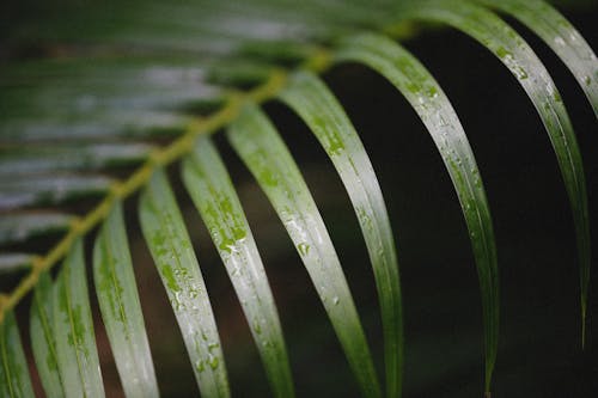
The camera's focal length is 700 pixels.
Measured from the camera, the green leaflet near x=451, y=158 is 31.4cm away.
